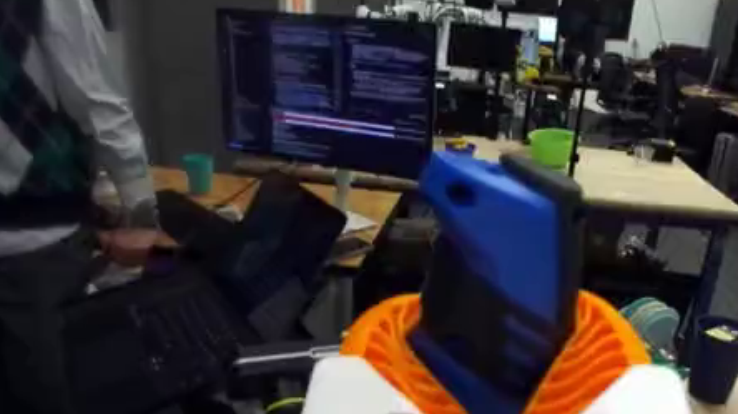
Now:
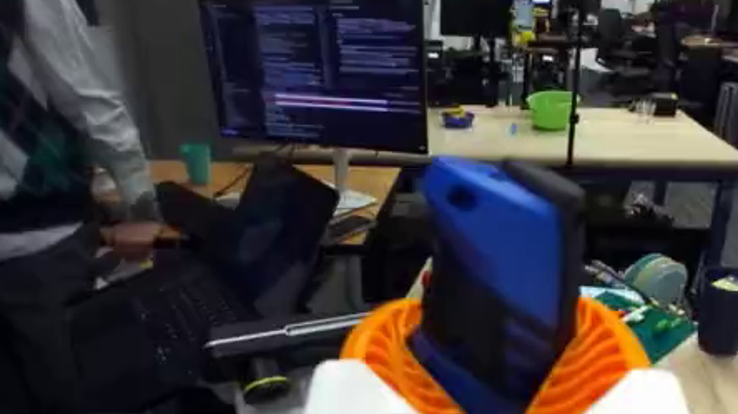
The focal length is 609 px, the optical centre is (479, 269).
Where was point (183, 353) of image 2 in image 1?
[178, 363]
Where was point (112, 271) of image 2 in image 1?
[104, 275]
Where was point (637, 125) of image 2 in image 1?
[634, 168]
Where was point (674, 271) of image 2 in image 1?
[666, 316]
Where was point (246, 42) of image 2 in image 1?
[261, 60]
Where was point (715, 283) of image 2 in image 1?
[708, 331]
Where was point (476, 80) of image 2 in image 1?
[479, 112]
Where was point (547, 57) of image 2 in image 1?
[551, 96]
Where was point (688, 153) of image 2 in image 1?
[683, 199]
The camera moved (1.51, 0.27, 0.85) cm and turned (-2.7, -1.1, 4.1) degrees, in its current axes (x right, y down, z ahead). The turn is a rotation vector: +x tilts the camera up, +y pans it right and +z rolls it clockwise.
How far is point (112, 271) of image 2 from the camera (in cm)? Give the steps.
Match in image 1: (104, 275)
Lens distortion: small
Without the rotation = (104, 275) rotated by (2.7, 1.1, -4.1) degrees = (120, 272)
Parallax in x = 120 - 112 = 8 px, too small to triangulate
Depth ≈ 124.6 cm
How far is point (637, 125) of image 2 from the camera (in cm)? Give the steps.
Match in image 1: (634, 168)
Lens distortion: small
Without the rotation = (634, 168) rotated by (2.7, 1.1, -4.1) degrees = (639, 126)
Parallax in x = 639 - 637 = 2 px, too small to triangulate
Depth ≈ 207.9 cm
